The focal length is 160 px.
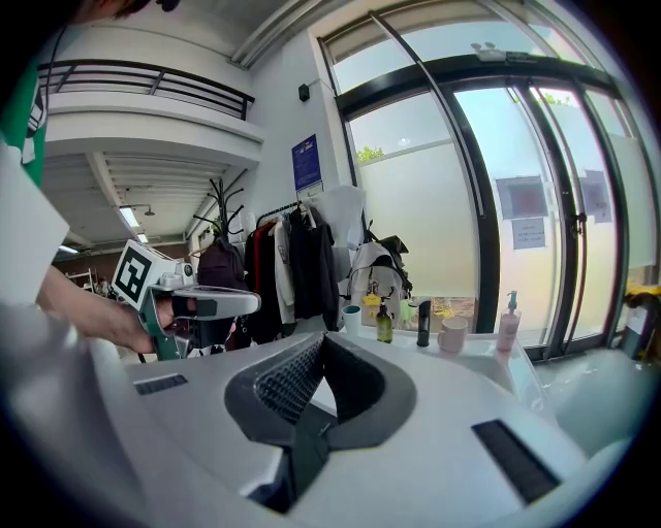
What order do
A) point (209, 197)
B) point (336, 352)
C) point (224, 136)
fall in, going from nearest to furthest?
point (336, 352), point (224, 136), point (209, 197)

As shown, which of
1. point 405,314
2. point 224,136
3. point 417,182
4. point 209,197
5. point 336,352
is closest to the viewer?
point 336,352

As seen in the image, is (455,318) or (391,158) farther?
(391,158)

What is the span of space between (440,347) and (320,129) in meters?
1.652

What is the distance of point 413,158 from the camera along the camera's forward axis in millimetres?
1072

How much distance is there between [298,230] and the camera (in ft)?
3.265

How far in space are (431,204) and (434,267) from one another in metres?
0.499

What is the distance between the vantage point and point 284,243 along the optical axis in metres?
1.007

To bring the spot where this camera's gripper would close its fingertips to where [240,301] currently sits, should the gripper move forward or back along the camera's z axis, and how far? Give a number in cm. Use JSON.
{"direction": "forward", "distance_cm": 5.0}

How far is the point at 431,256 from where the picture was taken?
1108 mm

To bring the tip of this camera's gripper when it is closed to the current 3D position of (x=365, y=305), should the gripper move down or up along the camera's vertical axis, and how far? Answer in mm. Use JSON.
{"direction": "down", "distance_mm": 182}

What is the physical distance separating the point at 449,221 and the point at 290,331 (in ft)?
5.169

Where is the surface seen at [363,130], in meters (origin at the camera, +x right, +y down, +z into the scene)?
(0.344, -1.290, 1.274)

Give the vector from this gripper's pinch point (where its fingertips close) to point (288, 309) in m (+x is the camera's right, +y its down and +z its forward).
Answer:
(-0.264, 0.290, 0.905)

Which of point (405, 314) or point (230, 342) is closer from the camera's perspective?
point (405, 314)

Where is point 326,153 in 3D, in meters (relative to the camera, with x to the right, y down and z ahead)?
(-0.013, -0.864, 1.119)

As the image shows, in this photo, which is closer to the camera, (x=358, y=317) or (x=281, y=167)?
(x=358, y=317)

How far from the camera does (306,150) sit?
1.228m

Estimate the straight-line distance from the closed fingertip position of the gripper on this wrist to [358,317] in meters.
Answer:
0.535

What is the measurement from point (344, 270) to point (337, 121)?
4.601 ft

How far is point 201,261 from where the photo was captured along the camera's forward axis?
0.774 metres

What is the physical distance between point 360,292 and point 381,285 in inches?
4.47

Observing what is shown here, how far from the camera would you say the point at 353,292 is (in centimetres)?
79.2

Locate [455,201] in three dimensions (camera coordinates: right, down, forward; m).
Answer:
(0.958, -0.436, 0.940)

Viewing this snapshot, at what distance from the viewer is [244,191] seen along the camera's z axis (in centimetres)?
192.7

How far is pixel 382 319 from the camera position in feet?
1.725

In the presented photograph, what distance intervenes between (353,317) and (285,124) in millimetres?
1937
